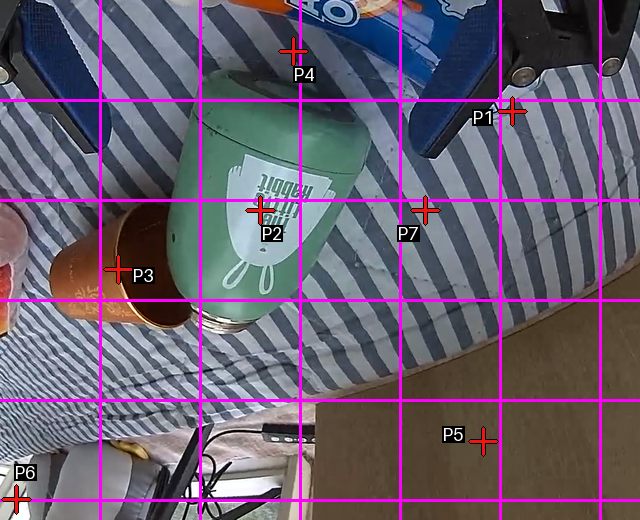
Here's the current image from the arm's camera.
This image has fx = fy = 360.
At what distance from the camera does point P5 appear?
21.8 centimetres
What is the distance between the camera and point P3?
15.3 centimetres
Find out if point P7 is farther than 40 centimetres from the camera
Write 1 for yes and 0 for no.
0
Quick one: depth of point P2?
13.6 centimetres
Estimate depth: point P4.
16.2 centimetres
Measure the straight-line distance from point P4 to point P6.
117.0 centimetres
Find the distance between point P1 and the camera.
16.9 centimetres
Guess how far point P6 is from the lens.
56.2 centimetres
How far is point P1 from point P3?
22.2 centimetres
